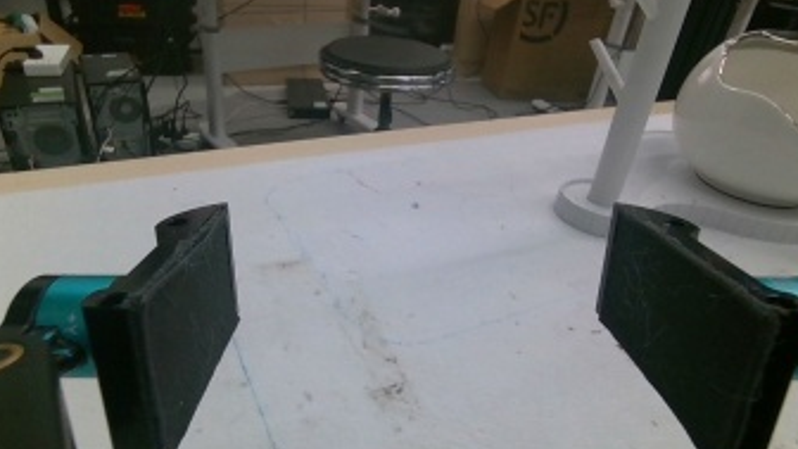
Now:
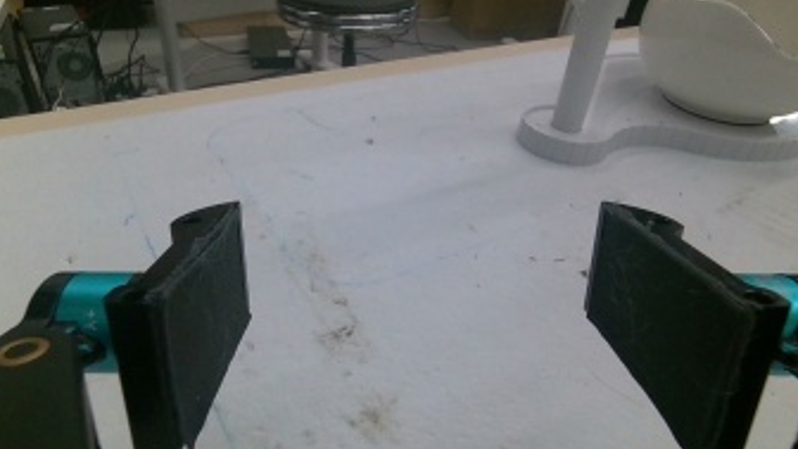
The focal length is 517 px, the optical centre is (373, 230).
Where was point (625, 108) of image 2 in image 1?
[660, 184]
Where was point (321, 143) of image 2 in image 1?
[370, 205]
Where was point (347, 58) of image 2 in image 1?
[384, 115]
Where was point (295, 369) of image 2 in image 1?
[350, 421]
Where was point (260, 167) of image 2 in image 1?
[314, 225]
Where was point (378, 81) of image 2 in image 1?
[422, 147]
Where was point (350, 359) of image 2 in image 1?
[400, 416]
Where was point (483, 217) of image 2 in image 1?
[523, 285]
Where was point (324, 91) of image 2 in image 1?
[372, 154]
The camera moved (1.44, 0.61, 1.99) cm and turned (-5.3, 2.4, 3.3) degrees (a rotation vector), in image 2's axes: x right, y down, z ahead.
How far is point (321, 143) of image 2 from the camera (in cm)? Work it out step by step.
Same point in image 1: (370, 205)
Lens distortion: small
Without the rotation = (370, 205) rotated by (5.3, -2.4, -3.3) degrees = (345, 158)
Parallax in x = 345 - 321 = 24 px
Pixels from centre = 345 - 373 = -28 px
Depth = (focal length * move right - pixels from centre * move ahead) / parallax = (517 * 1.44 - (-28) * 1.99) / 24 = (744.48 - (-55.72)) / 24 = 800.2 / 24 = 33.3 cm
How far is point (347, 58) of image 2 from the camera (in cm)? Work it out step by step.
Same point in image 1: (384, 115)
Lens distortion: small
Without the rotation = (384, 115) rotated by (5.3, -2.4, -3.3) degrees = (354, 64)
Parallax in x = 354 - 347 = 7 px, too small to triangulate
Depth ~ 115.6 cm
